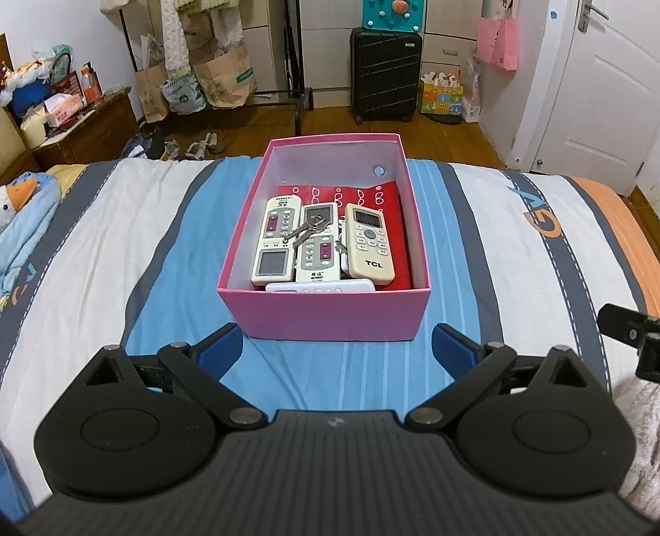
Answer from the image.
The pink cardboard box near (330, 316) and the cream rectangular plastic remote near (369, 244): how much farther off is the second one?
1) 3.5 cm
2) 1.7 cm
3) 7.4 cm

3

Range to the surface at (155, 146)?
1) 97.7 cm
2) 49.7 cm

1

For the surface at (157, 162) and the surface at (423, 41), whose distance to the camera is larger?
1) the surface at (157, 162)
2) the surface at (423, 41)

2

